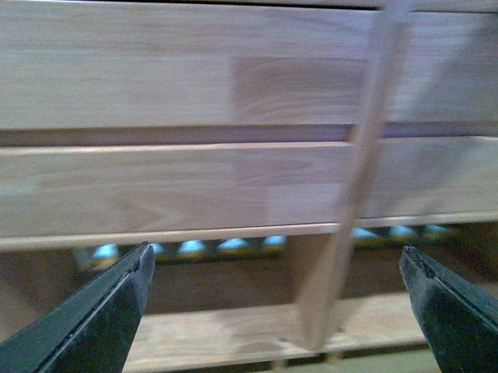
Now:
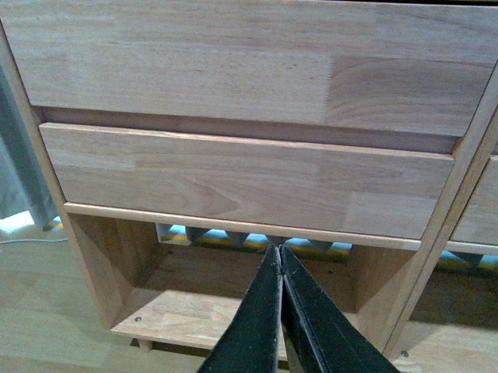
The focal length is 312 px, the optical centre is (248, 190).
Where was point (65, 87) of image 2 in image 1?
out of view
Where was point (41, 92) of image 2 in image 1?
out of view
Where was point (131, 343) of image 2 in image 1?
out of view
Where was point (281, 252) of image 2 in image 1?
on the gripper
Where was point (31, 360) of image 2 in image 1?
out of view
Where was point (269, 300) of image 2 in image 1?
on the gripper
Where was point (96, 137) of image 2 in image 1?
out of view
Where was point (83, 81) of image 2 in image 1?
out of view
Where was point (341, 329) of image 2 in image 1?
on the gripper
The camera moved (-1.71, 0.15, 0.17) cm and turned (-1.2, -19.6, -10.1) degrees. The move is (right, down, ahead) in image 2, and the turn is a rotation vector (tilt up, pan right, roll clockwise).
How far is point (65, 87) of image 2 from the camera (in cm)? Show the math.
In image 1: out of view, so can't triangulate
Depth ≈ 39.3 cm
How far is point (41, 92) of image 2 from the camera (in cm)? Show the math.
In image 1: out of view, so can't triangulate
Depth ≈ 40.2 cm
